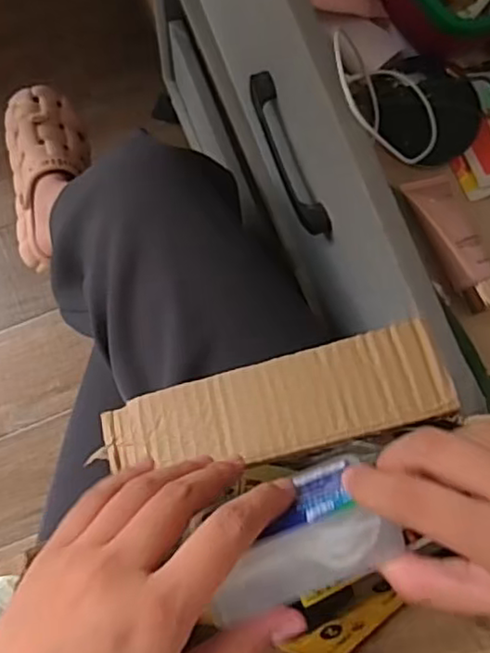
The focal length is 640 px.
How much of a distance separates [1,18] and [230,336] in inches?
32.54

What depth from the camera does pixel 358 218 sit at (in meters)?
0.42

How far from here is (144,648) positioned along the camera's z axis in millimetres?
211

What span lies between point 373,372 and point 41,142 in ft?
2.12

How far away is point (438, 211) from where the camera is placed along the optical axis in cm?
50.3

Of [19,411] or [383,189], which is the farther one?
[19,411]

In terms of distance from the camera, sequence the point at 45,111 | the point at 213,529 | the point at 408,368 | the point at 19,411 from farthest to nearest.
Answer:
the point at 19,411 → the point at 45,111 → the point at 408,368 → the point at 213,529

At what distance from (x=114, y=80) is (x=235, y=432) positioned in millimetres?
877

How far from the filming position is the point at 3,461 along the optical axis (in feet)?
3.12

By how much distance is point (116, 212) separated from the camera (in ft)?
1.44

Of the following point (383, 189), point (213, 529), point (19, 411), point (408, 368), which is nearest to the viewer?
point (213, 529)

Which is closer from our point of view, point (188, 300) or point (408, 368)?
point (408, 368)

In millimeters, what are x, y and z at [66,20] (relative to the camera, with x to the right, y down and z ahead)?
(-283, -485, 991)

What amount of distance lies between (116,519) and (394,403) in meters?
0.14

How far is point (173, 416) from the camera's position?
32.1cm

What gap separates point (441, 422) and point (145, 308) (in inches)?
8.13

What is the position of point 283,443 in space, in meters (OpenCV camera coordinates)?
(0.019, 0.056, 0.306)

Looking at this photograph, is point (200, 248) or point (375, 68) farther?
point (375, 68)

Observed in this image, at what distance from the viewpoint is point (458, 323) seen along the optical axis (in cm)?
50.4

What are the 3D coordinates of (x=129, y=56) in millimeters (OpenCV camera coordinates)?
(-191, -449, 1038)

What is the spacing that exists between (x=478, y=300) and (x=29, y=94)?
629 mm

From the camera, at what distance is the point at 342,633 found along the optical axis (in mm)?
302

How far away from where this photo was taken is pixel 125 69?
1.04 metres
